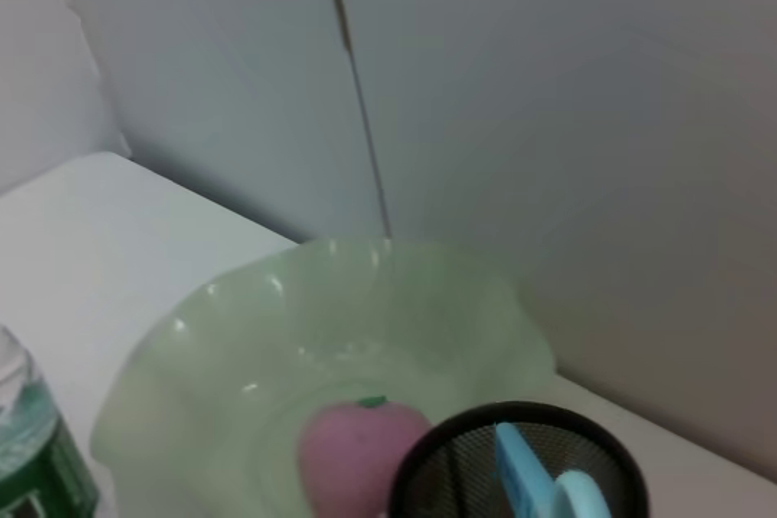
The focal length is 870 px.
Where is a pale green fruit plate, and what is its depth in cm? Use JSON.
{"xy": [320, 323], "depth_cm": 49.9}
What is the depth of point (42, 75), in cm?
76.9
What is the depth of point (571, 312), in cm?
43.2
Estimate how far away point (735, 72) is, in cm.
30.1
